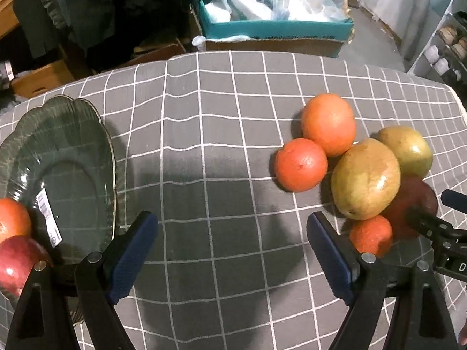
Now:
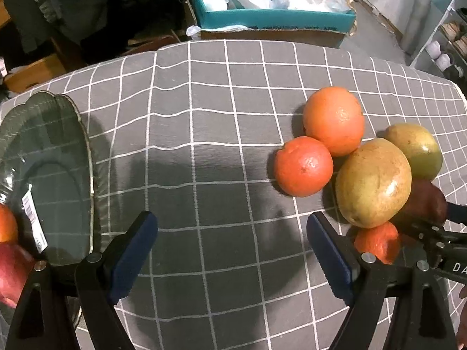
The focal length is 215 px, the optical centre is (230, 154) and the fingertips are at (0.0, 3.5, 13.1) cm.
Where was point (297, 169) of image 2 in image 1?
[294, 167]
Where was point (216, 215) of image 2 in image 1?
[223, 208]
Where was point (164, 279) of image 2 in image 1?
[176, 265]
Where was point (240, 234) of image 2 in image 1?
[245, 226]
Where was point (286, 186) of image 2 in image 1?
[285, 182]
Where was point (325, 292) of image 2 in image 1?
[324, 281]
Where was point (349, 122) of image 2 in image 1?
[341, 125]
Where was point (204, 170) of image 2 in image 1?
[213, 168]
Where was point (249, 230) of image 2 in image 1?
[253, 222]
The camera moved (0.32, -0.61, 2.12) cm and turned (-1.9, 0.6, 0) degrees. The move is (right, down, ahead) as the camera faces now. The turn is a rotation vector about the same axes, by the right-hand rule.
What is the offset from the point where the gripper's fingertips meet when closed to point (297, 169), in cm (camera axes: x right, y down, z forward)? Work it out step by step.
Same point in image 1: (294, 167)
Lens distortion: small
Corrected for the turn = (294, 167) rotated by (1.9, -0.6, 0) degrees = (291, 160)
Parallax in y = 160 - 169 = -9 px, too small to triangulate
Depth by eye ≈ 14.3 cm
Right of the camera = (x - centre x) * depth / focal length = (297 - 230) * 14.3 / 215 = 4.5 cm
Down from the camera = (y - centre y) * depth / focal length = (169 - 154) * 14.3 / 215 = 1.0 cm
From the fingertips = (right, down, depth) - fingertips = (4.5, 1.0, 14.3) - (0.0, 3.5, 13.1) = (4.5, -2.5, 1.2) cm
Between the fingers? no
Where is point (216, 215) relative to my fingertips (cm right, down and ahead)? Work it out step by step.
Same point in image 1: (223, 208)
Lens distortion: too large to triangulate
Depth by eye ≈ 15.1 cm
Right of the camera ≈ -1.1 cm
Down from the camera ≈ 4.4 cm
From the fingertips = (right, down, depth) - fingertips = (-1.1, 4.4, 15.1) - (0.0, 3.5, 13.1) = (-1.1, 0.9, 2.0) cm
Between the fingers? no
